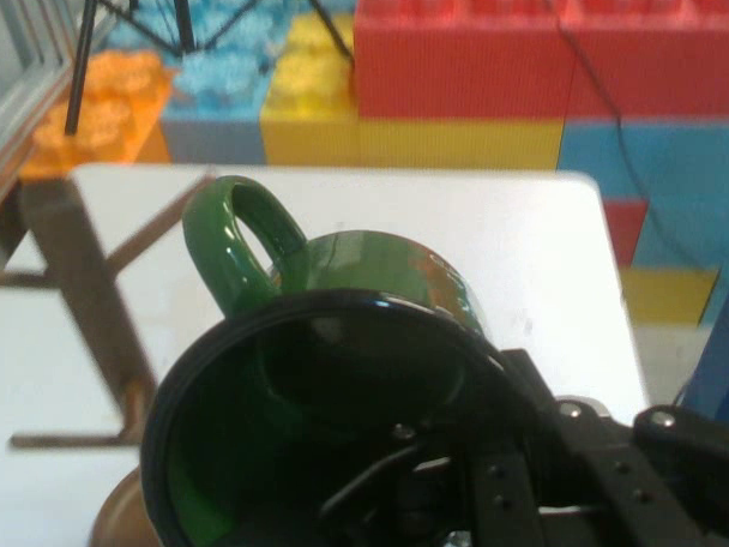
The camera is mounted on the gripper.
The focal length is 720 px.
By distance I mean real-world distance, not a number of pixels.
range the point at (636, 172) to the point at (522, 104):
0.220 m.
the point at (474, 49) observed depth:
0.999 m.
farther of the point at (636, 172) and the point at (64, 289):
The point at (636, 172).
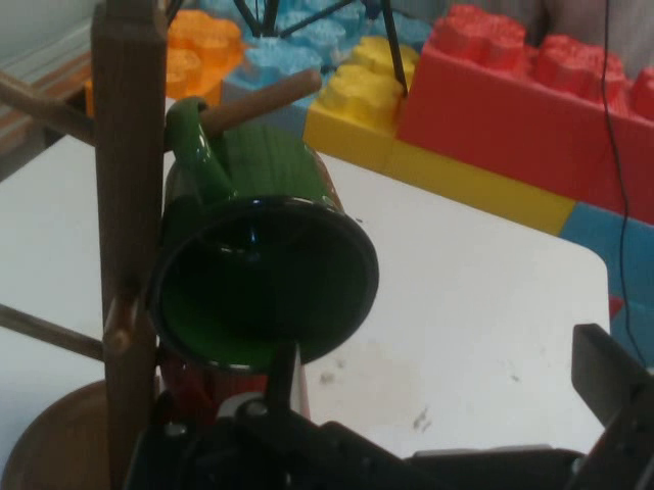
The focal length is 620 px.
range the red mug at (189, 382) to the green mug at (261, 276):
0.064 m.
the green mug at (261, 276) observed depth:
0.307 m.
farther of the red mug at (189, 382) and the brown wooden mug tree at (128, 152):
The red mug.
